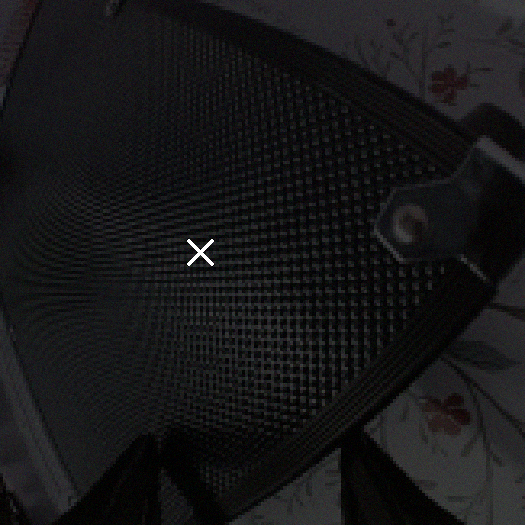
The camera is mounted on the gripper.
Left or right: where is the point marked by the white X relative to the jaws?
Left
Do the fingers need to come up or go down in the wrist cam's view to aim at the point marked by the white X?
Up
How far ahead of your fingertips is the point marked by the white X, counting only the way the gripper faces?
About 1.6 centimeters
